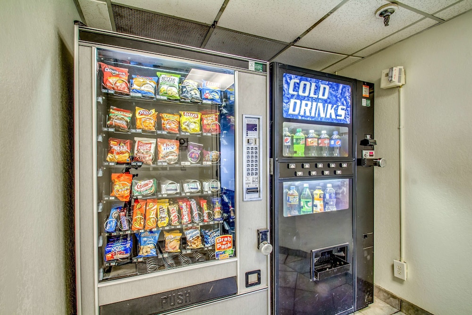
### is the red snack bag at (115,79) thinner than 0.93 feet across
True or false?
True

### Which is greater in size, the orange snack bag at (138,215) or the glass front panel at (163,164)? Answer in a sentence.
my pick is the glass front panel

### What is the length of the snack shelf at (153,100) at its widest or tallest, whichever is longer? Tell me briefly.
Around 2.1 feet, longest side.

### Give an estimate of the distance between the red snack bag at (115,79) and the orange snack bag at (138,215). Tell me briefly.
Looks like 2.2 feet.

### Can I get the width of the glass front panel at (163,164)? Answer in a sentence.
I'd put it at 2.4 feet.

